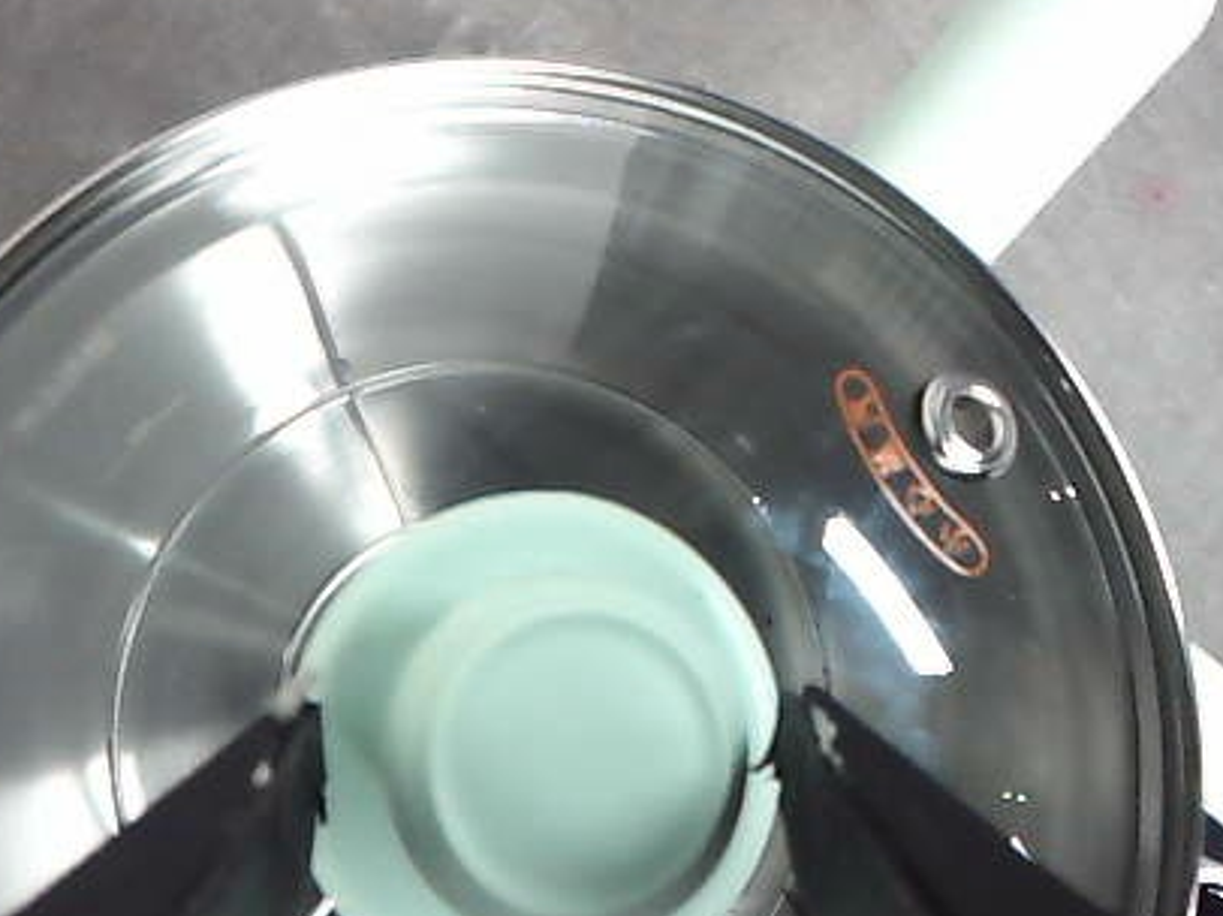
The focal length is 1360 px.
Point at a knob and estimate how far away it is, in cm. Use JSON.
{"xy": [552, 742], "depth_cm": 10.5}
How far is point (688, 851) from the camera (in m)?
0.10
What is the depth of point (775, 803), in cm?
12.0
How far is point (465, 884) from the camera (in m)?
0.10
